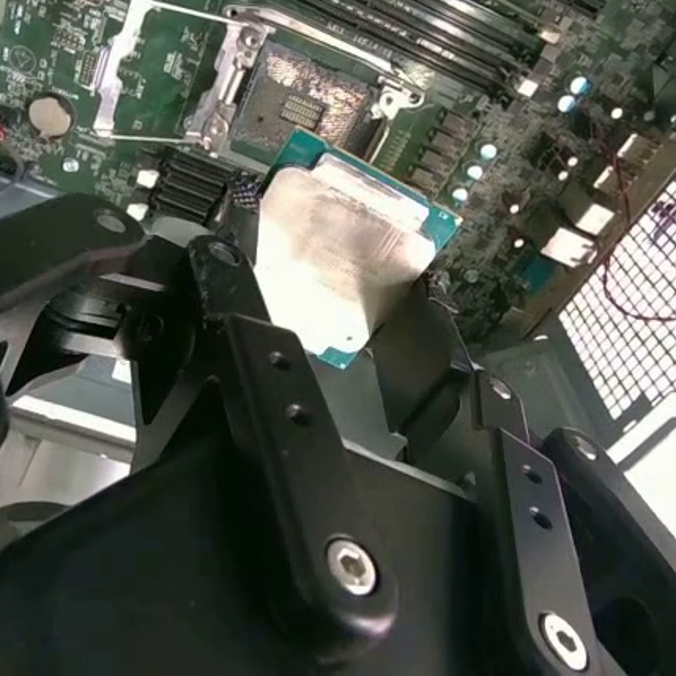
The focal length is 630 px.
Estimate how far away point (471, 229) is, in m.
0.343
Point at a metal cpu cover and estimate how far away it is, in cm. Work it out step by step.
Position in the image: (347, 235)
Endpoints: (260, 208), (402, 296)
Apparent size = sqrt((402 - 260)**2 + (296 - 208)**2) = 167 px
Real size ~ 4.1 cm
Depth = focal length * real size / apparent size = 630 * 4.1 / 167 = 15.5 cm
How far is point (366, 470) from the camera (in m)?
0.085
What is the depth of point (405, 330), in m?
0.145
